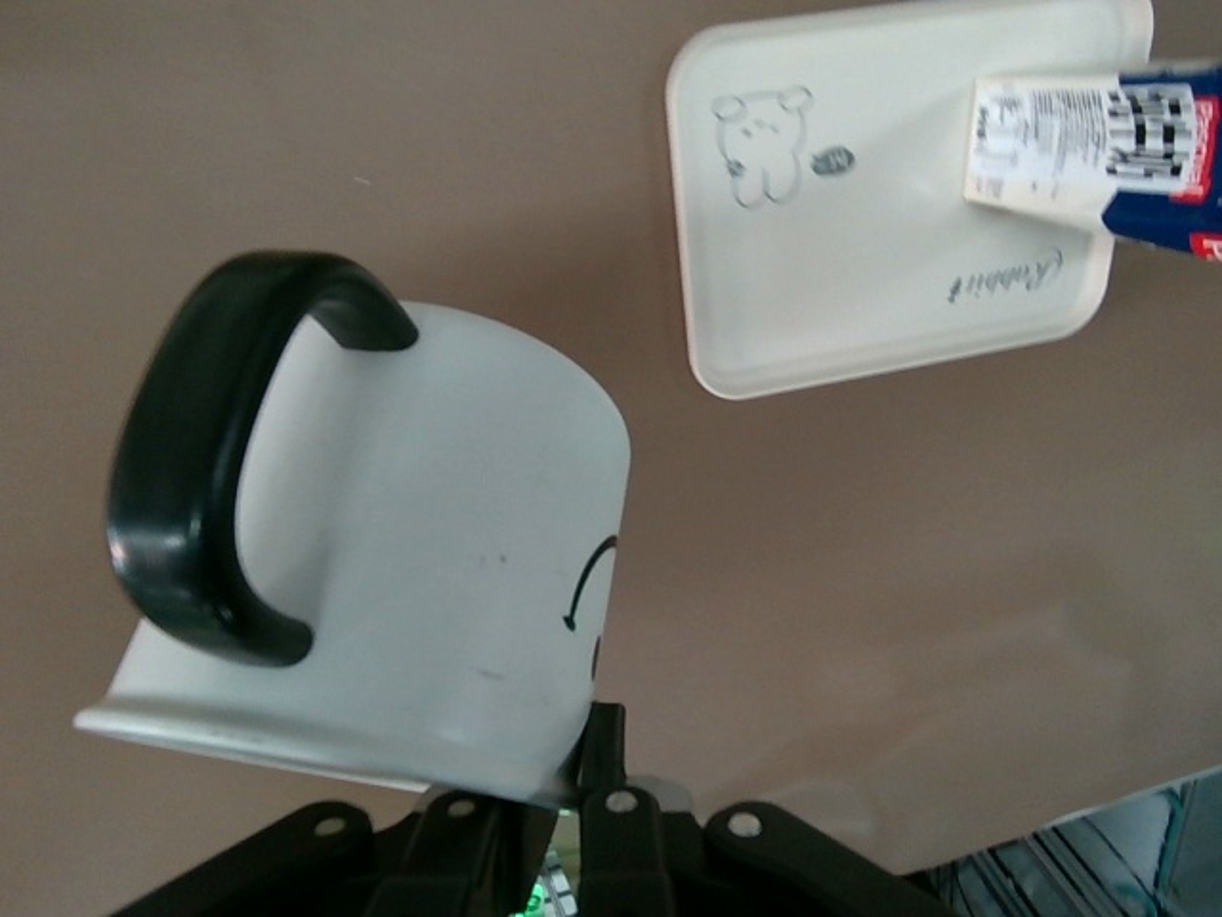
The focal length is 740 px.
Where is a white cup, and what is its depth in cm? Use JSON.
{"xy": [363, 539], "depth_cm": 12.6}
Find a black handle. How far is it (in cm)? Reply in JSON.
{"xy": [193, 415], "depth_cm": 8.3}
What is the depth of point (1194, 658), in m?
0.736
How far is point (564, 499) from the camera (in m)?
0.146
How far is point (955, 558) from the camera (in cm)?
61.3
